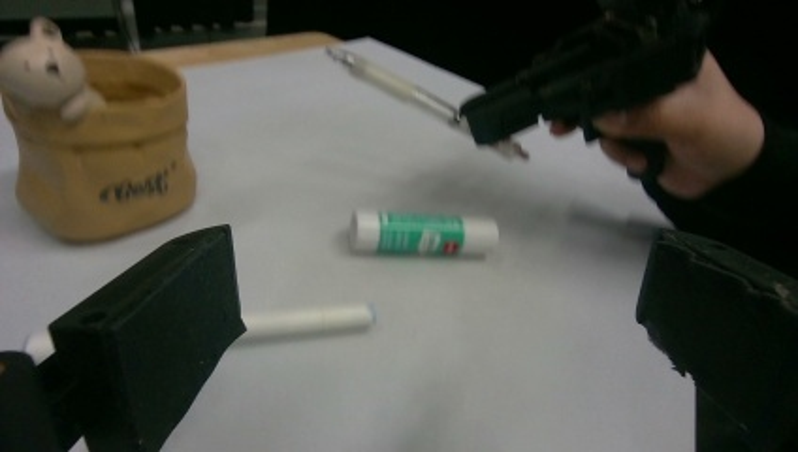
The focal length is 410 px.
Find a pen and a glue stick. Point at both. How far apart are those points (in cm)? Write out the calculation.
Pen: at (364, 70), depth ≈ 22.9 cm
Glue stick: at (386, 232), depth ≈ 25.1 cm
Difference across the image ≈ 9.2 cm
Depth difference = 25.1 - 22.9 = 2.2 cm
Distance = sqrt(difference across the image^2 + depth difference^2) = sqrt(9.2^2 + 2.2^2) = 9.5 cm
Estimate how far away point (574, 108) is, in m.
0.235
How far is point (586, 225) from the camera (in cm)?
35.2
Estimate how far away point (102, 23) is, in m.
1.724
